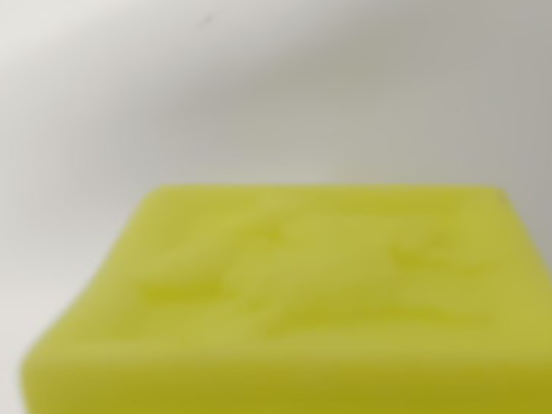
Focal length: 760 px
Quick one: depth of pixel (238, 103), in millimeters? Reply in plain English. Pixel (238, 103) sits 161 millimeters from the camera.
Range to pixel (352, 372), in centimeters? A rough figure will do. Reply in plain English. Relative to the camera, pixel (352, 372) sits at a depth of 7 centimeters.
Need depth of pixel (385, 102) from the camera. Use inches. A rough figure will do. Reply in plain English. The distance from the camera to pixel (385, 102) is 6 inches.
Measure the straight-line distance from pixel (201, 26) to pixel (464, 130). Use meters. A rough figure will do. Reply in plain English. Measured point to point, pixel (201, 26) and pixel (464, 130) are 0.06 meters apart.
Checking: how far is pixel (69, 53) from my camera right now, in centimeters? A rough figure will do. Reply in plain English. Along the camera's viewing axis, pixel (69, 53) is 16 centimeters out.
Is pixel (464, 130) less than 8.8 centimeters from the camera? no
